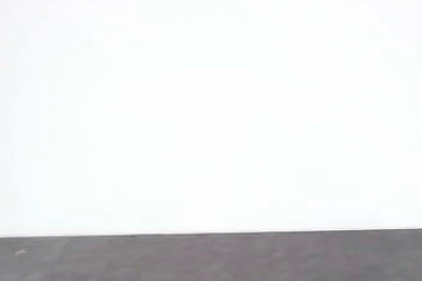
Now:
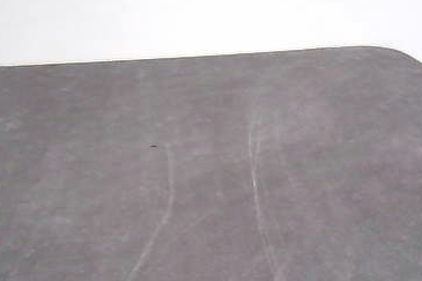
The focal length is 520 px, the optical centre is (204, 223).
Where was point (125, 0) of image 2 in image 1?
[271, 187]
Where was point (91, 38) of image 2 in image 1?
[239, 215]
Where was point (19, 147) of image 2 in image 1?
out of view
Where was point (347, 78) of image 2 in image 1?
out of view
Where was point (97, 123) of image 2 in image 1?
out of view
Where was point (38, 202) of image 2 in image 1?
out of view
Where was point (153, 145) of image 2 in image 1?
out of view
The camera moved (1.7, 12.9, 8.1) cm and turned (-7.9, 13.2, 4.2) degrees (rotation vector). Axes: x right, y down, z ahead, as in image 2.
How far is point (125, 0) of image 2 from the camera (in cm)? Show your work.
Same point in image 1: (271, 187)
Lens distortion: small
Without the rotation = (271, 187) rotated by (7.9, -13.2, -4.2) degrees = (145, 113)
Parallax in y = 113 - 0 = 113 px
Pixels from centre = 113 - 223 = -110 px
Depth = (focal length * move down - pixels from centre * move ahead) / parallax = (520 * 12.9 - (-110) * 8.1) / 113 = (6708 - (-891)) / 113 = 7599 / 113 = 67.2 cm
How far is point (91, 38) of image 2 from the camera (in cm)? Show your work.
Same point in image 1: (239, 215)
Lens distortion: small
Without the rotation = (239, 215) rotated by (7.9, -13.2, -4.2) degrees = (115, 144)
Parallax in y = 144 - 38 = 106 px
Pixels from centre = 144 - 223 = -79 px
Depth = (focal length * move down - pixels from centre * move ahead) / parallax = (520 * 12.9 - (-79) * 8.1) / 106 = (6708 - (-639.9)) / 106 = 7347.9 / 106 = 69.3 cm
